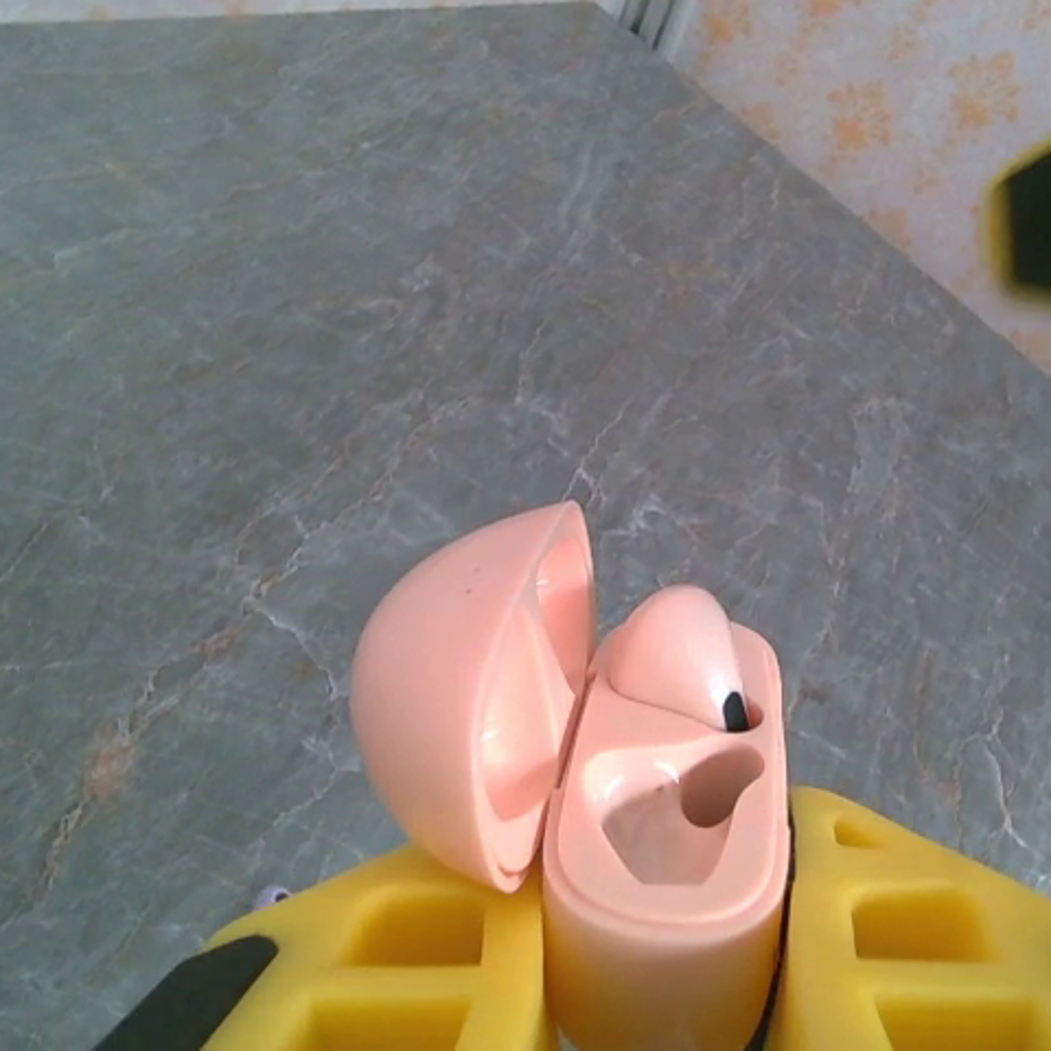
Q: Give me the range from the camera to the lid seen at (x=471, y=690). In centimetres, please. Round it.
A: 6 cm
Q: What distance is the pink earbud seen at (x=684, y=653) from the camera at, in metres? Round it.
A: 0.09 m
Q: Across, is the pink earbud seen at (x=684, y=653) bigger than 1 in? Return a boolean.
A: False
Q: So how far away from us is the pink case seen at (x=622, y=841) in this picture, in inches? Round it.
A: 3 in
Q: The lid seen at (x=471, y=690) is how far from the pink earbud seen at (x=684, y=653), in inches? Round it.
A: 1 in
